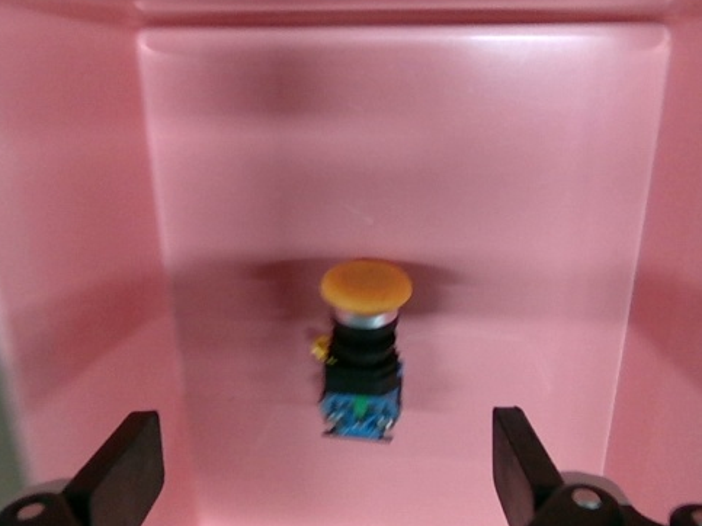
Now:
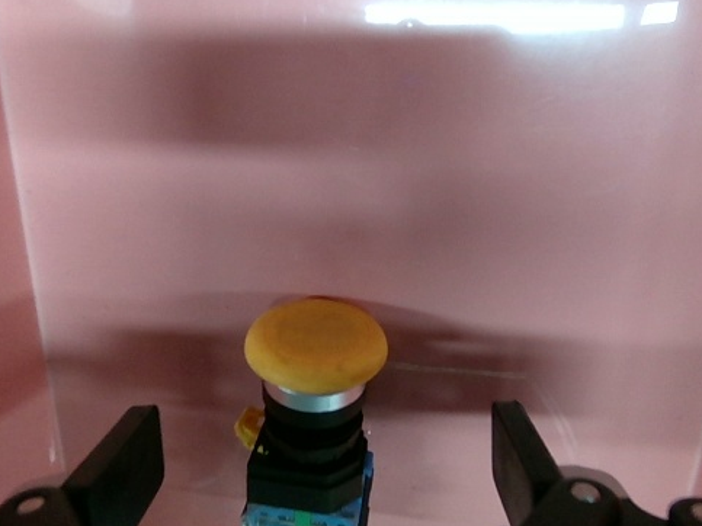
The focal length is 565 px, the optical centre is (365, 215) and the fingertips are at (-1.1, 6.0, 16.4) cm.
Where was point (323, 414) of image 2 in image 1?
[372, 330]
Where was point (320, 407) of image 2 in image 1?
[370, 325]
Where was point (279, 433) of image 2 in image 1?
[343, 344]
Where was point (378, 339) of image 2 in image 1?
[406, 281]
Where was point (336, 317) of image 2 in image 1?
[378, 267]
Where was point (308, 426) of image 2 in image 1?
[362, 338]
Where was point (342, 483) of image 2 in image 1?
[385, 376]
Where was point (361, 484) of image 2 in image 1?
[396, 380]
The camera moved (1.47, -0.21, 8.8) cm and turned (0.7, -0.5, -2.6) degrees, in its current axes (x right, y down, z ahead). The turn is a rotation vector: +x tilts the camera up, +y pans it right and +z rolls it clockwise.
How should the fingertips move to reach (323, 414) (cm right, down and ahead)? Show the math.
Match in image 1: (372, 330)
Lens distortion: small
Without the rotation = (372, 330) rotated by (-0.7, 0.5, 2.6) degrees = (372, 338)
Parallax in y = 338 - 414 = -76 px
Pixels from centre = 338 - 215 = 123 px
Depth = (focal length * move down - pixels from centre * move ahead) / parallax = (565 * (-0.21) - 123 * 8.8) / (-76) = (-118.65 - 1082.4) / (-76) = -1201.05 / (-76) = 15.8 cm
Right of the camera = (x - centre x) * depth / focal length = (323 - 365) * 15.8 / 565 = -1.2 cm
Down from the camera = (y - centre y) * depth / focal length = (414 - 215) * 15.8 / 565 = 5.6 cm
Offset = (right, down, depth) - fingertips = (-1.2, 5.6, 15.8) - (-1.1, 6.0, 16.4) = (-0.1, -0.4, -0.6) cm
Between the fingers? yes
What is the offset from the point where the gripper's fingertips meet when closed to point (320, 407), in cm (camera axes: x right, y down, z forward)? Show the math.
Match in image 1: (370, 325)
Lens distortion: small
Without the rotation = (370, 325) rotated by (-0.7, 0.5, 2.6) degrees = (370, 332)
Parallax in y = 332 - 407 = -75 px
Pixels from centre = 332 - 215 = 117 px
Depth = (focal length * move down - pixels from centre * move ahead) / parallax = (565 * (-0.21) - 117 * 8.8) / (-75) = (-118.65 - 1029.6) / (-75) = -1148.25 / (-75) = 15.3 cm
Right of the camera = (x - centre x) * depth / focal length = (320 - 365) * 15.3 / 565 = -1.2 cm
Down from the camera = (y - centre y) * depth / focal length = (407 - 215) * 15.3 / 565 = 5.2 cm
Offset = (right, down, depth) - fingertips = (-1.2, 5.2, 15.3) - (-1.1, 6.0, 16.4) = (-0.1, -0.8, -1.1) cm
Between the fingers? yes
